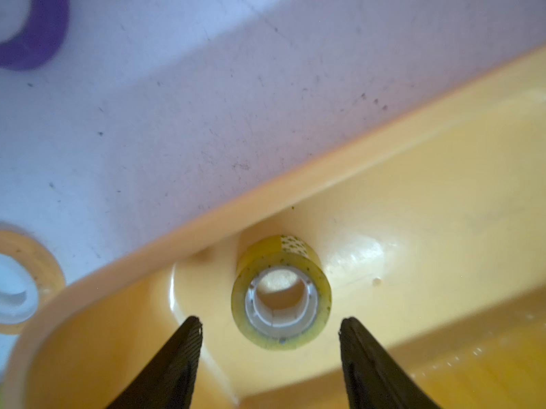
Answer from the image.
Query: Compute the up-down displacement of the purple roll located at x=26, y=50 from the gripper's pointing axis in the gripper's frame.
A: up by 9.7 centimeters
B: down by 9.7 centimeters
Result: A
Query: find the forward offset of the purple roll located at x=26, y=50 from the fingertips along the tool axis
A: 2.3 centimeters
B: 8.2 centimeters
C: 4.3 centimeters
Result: C
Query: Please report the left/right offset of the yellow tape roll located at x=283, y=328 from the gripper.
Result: right by 0.7 centimeters
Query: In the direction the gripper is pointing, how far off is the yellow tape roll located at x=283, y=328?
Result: 1.3 centimeters
